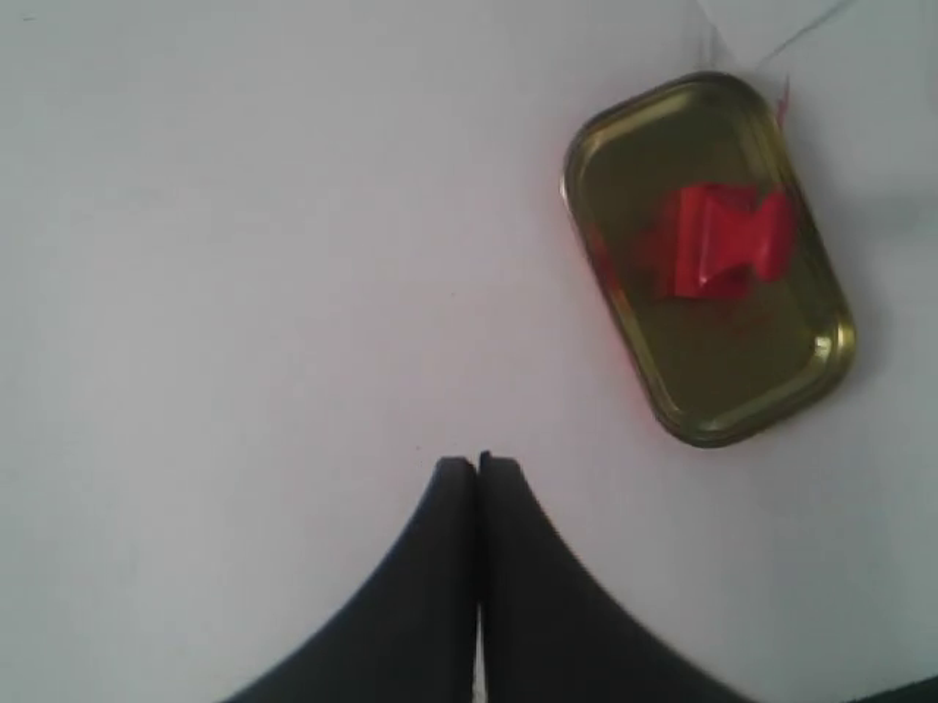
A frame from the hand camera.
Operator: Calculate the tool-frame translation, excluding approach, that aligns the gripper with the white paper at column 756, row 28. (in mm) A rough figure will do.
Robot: right by 108 / up by 78
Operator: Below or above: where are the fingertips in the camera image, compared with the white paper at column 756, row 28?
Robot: below
